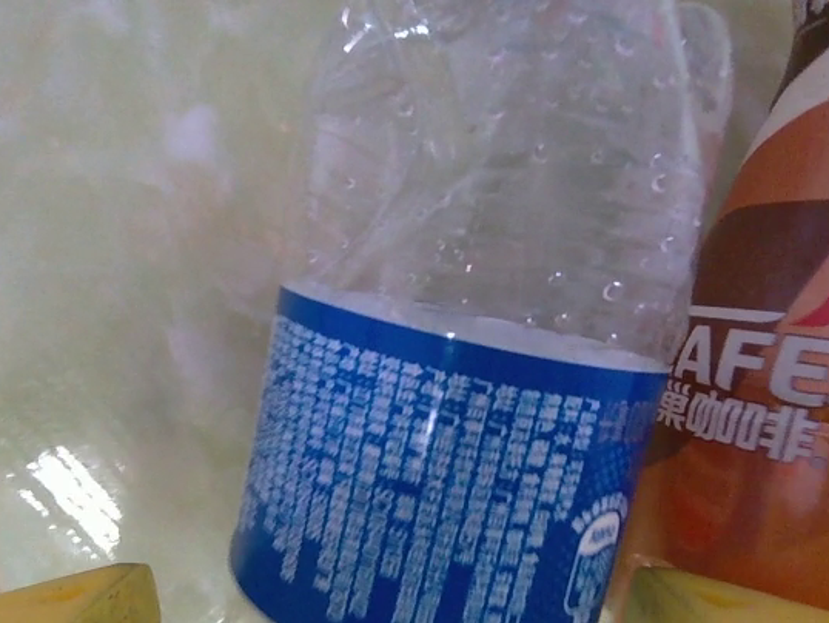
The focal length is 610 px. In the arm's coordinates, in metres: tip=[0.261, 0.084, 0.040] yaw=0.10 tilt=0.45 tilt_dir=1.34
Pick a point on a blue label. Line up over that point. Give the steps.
Blue label: pixel (446, 526)
Spot straight below the gripper: (390, 559)
Error right in the image ≈ 0.002 m
Error up in the image ≈ 0.014 m
Image right, in the arm's axes = (cos(yaw), sin(yaw)) = (cos(0.10), sin(0.10)) = (0.995, 0.100)
Image up, in the arm's axes = (-sin(yaw), cos(yaw)) = (-0.100, 0.995)
Move = error right × image right + error up × image up = 0.002 × (0.995, 0.100) + 0.014 × (-0.100, 0.995) = (0.001, 0.014) m
Target = tip + move = (0.261, 0.084) + (0.001, 0.014) = (0.262, 0.098) m
Length of the move = √(0.001² + 0.014²) = 0.014 m
Lined up before moving (within 0.02 m)? 0.014 < 0.02, so yes
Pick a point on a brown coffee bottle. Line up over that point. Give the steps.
Brown coffee bottle: pixel (777, 355)
Spot straight below the gripper: (390, 559)
Error right in the image ≈ 0.051 m
Error up in the image ≈ 0.033 m
Image right, in the arm's axes = (cos(yaw), sin(yaw)) = (cos(0.10), sin(0.10)) = (0.995, 0.100)
Image up, in the arm's axes = (-sin(yaw), cos(yaw)) = (-0.100, 0.995)
Move = error right × image right + error up × image up = 0.051 × (0.995, 0.100) + 0.033 × (-0.100, 0.995) = (0.047, 0.038) m
Target = tip + move = (0.261, 0.084) + (0.047, 0.038) = (0.308, 0.122) m
Length of the move = √(0.047² + 0.038²) = 0.060 m
Lined up before moving (within 0.02 m)? 0.060 ≥ 0.02, so no
